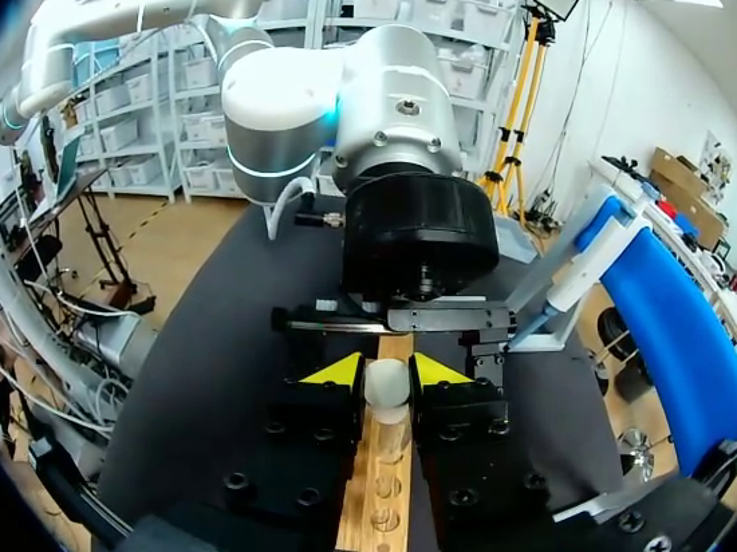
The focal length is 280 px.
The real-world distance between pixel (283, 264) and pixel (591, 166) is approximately 2.46 m.
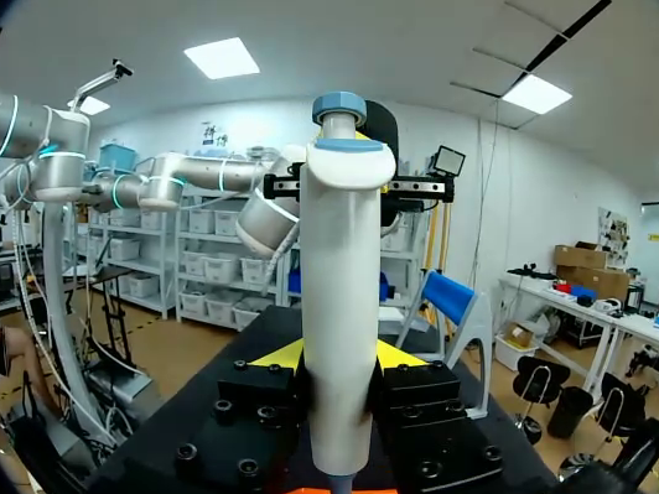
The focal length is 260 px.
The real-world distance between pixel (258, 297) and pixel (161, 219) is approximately 1.35 m.
